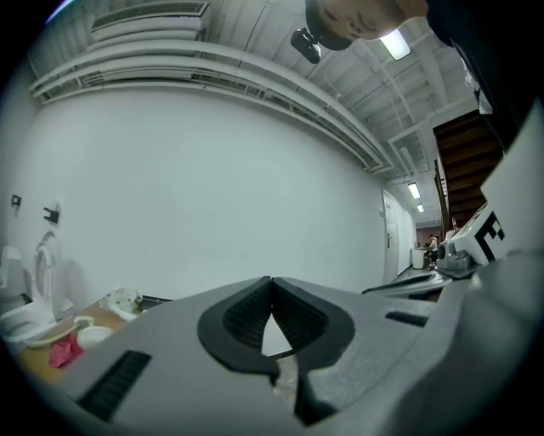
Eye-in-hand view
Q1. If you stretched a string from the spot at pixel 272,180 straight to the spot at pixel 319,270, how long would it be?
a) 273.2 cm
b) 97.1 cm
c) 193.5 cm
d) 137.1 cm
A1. b

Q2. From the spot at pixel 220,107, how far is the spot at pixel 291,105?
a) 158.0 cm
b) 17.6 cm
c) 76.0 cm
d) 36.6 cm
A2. c

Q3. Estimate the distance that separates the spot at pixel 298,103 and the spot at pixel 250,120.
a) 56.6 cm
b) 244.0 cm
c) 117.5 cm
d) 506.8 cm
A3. a

